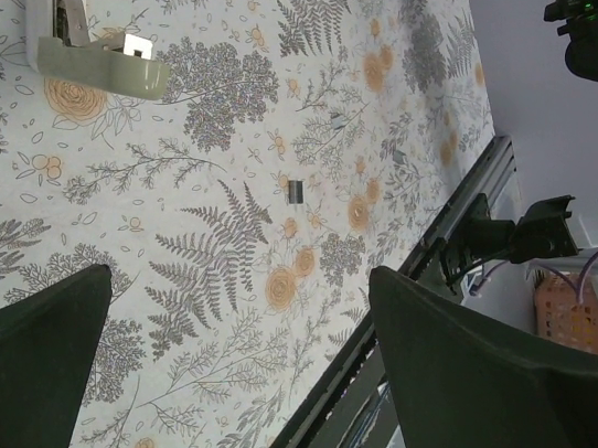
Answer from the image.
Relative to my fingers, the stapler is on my left.
